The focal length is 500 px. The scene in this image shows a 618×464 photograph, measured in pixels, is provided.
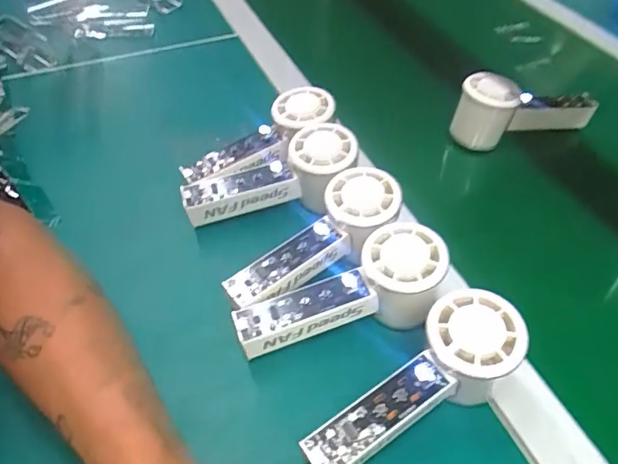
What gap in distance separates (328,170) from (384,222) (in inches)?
2.67

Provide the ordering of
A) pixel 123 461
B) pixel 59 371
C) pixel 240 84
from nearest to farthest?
pixel 123 461 → pixel 59 371 → pixel 240 84

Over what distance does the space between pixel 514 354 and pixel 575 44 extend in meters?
0.589

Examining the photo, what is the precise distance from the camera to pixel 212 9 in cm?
62.7

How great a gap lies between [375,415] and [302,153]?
8.44 inches

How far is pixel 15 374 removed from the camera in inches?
11.60

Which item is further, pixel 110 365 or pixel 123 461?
pixel 110 365

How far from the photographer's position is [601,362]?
53.7 centimetres

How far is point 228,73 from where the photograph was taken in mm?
683

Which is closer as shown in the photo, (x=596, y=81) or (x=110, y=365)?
(x=110, y=365)

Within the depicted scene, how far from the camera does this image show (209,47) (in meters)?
0.673

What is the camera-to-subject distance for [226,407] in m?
0.334

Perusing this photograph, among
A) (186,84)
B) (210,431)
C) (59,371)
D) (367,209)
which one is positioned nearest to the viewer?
(59,371)

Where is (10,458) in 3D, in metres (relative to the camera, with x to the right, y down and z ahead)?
(-0.177, 0.135, 0.294)

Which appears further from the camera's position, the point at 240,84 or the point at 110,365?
the point at 240,84

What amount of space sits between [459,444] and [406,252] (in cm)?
12.4

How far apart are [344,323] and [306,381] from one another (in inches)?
1.86

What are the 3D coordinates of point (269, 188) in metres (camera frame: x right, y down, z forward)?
(-0.033, -0.035, 0.406)

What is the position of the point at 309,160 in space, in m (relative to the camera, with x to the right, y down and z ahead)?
(0.000, -0.057, 0.397)

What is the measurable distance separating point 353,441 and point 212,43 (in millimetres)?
550

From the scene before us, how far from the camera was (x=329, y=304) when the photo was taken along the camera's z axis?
1.081ft

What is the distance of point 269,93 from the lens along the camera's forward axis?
652 mm

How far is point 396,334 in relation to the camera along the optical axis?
1.176 ft
